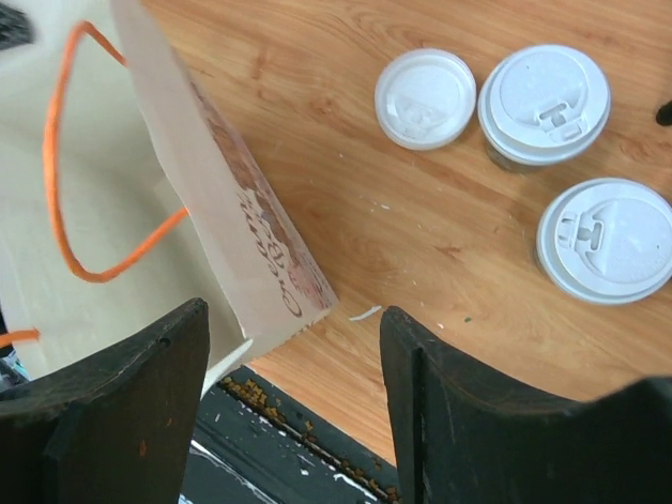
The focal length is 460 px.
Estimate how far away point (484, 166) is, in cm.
43.6
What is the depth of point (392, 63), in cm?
43.0
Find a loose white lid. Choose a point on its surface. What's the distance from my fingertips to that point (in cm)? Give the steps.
Where the fingertips would meet: at (292, 310), depth ≈ 14.9 cm
Loose white lid: at (426, 96), depth ≈ 43.0 cm
Ahead = object depth - fingertip depth = 43.0 - 14.9 = 28.1 cm
Right of the fingertips ≈ 11.4 cm
Down from the fingertips ≈ -16.6 cm
Straight-line distance = √(ahead² + right² + down²) = √(28.1² + 11.4² + (-16.6)²) = 34.6 cm
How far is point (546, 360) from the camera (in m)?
0.409
